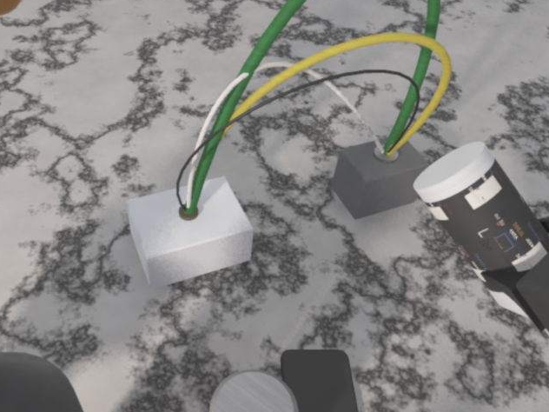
- From the camera's viewpoint, is the spot at pixel (x=89, y=138) closer in than the bottle at (x=484, y=215)? Format: JSON
- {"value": false}
- i need the depth for the spot at pixel (x=462, y=250)
Give it in cm. Format: JSON
- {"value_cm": 49.7}
- Is the spot at pixel (x=145, y=26) or is the spot at pixel (x=272, y=389) the farther one from the camera? Format: JSON
- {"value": "spot at pixel (x=145, y=26)"}
- Is it more than 30 cm from the camera to the spot at pixel (x=16, y=217)? Format: JSON
- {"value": true}
- i need the depth for the spot at pixel (x=151, y=211)
Give it in cm. Format: JSON
- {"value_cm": 59.0}
